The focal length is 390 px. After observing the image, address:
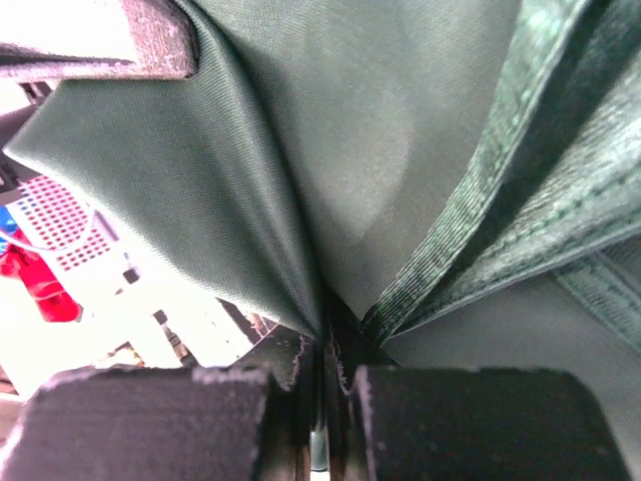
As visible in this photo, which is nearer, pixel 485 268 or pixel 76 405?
pixel 76 405

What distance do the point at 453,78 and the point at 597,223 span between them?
0.03 m

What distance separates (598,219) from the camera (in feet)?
0.20

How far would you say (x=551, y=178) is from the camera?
2.58 inches

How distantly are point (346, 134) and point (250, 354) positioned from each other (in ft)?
0.18

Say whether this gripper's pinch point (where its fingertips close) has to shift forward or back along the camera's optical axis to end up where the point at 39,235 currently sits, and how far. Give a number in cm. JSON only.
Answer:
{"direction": "forward", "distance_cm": 50.4}

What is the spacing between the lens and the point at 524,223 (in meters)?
0.07

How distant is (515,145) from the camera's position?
64mm

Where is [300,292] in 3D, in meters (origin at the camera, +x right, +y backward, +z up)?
(-0.007, -0.112, -0.013)

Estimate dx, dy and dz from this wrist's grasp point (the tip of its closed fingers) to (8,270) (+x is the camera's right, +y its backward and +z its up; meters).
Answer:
(-0.522, -0.494, -0.022)

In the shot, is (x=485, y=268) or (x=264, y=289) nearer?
(x=485, y=268)

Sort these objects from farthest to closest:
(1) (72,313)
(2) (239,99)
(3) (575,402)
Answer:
(1) (72,313)
(2) (239,99)
(3) (575,402)

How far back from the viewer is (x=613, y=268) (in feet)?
0.21

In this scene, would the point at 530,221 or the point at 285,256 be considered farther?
the point at 285,256

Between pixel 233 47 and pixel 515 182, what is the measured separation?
2.88 inches

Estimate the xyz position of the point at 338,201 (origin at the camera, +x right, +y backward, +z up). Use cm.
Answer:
(0.4, -10.6, 1.2)

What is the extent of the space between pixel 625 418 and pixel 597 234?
1.74 inches

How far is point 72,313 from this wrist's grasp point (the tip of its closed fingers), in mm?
712

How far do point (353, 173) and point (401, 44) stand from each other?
0.03 meters

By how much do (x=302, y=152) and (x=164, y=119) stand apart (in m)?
0.04

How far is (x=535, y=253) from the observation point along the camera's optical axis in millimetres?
71

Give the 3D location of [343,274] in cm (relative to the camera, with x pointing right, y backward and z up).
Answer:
(0.6, -11.8, -0.9)

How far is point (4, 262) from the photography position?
0.64m

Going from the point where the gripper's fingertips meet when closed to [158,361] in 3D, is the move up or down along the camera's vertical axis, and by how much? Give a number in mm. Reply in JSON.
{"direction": "down", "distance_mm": 280}

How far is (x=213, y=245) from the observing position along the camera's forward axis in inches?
4.29

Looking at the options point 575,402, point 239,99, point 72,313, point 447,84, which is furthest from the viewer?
point 72,313

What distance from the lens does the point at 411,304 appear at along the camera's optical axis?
9.5cm
